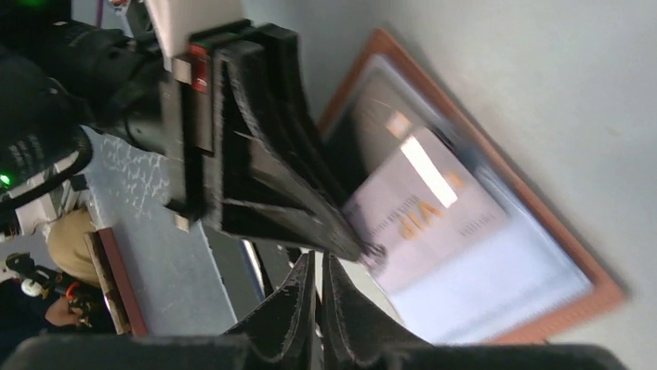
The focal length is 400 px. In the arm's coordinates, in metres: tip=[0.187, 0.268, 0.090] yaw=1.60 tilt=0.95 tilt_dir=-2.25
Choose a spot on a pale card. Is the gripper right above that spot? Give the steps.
Pale card: pixel (431, 211)
Where the gripper would land: (422, 218)
Offset right in the image ≈ 0.005 m
Offset up in the image ≈ 0.005 m
Image right, in the arm's axes = (cos(yaw), sin(yaw)) = (cos(1.60), sin(1.60)) = (-0.029, 1.000)
Image up, in the arm's axes = (-sin(yaw), cos(yaw)) = (-1.000, -0.029)
Move = offset right × image right + offset up × image up = 0.005 × (-0.029, 1.000) + 0.005 × (-1.000, -0.029) = (-0.005, 0.005) m
Target = tip + move = (0.187, 0.268) + (-0.005, 0.005) = (0.182, 0.273) m
Length of the move = √((-0.005)² + 0.005²) = 0.007 m
Lined up (within 0.02 m)? 0.007 < 0.02, so yes
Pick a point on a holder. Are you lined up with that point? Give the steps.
Holder: pixel (608, 290)
Where the gripper would land: (422, 218)
Offset right in the image ≈ 0.079 m
Offset up in the image ≈ -0.011 m
Image right, in the arm's axes = (cos(yaw), sin(yaw)) = (cos(1.60), sin(1.60)) = (-0.029, 1.000)
Image up, in the arm's axes = (-sin(yaw), cos(yaw)) = (-1.000, -0.029)
Move = offset right × image right + offset up × image up = 0.079 × (-0.029, 1.000) + (-0.011) × (-1.000, -0.029) = (0.009, 0.079) m
Target = tip + move = (0.187, 0.268) + (0.009, 0.079) = (0.196, 0.347) m
Length of the move = √(0.009² + 0.079²) = 0.080 m
Lined up (within 0.02 m)? 0.080 ≥ 0.02, so no
